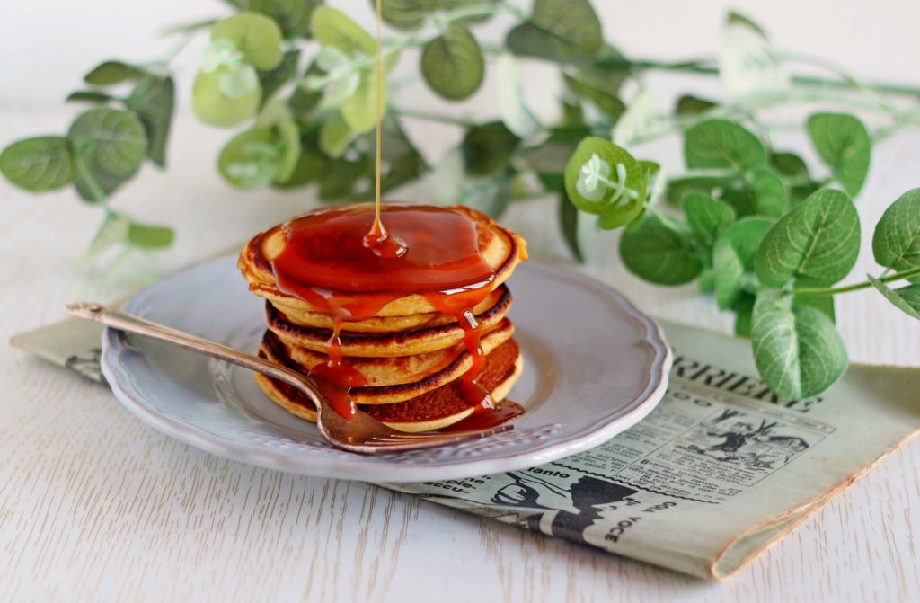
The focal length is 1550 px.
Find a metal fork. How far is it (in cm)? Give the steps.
Location: (326, 416)
Opposite edges: (68, 305), (502, 430)
Size in the image = √((502 − 68)² + (430 − 305)²) = 452 px
True size ≈ 15.5 cm
Distance = focal length × true size / size in the image = 1550 × 15.5 / 452 = 53.2 cm
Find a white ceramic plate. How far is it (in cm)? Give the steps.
Location: (240, 422)
Opposite edges: (107, 376), (663, 376)
Size in the image = 663 − 107 = 556 px
True size ≈ 20.3 cm
Distance = focal length × true size / size in the image = 1550 × 20.3 / 556 = 56.6 cm
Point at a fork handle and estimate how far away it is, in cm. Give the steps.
Location: (193, 344)
Opposite edges: (68, 304), (323, 400)
Size in the image = √((323 − 68)² + (400 − 304)²) = 272 px
True size ≈ 10.0 cm
Distance = focal length × true size / size in the image = 1550 × 10.0 / 272 = 57.0 cm
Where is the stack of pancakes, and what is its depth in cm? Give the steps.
Location: (393, 340)
Opposite edges: (266, 334), (517, 345)
Size in the image = √((517 − 266)² + (345 − 334)²) = 251 px
True size ≈ 8.9 cm
Distance = focal length × true size / size in the image = 1550 × 8.9 / 251 = 55.0 cm
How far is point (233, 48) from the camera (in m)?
0.698
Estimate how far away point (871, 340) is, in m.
0.666
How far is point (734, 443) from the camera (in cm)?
55.9
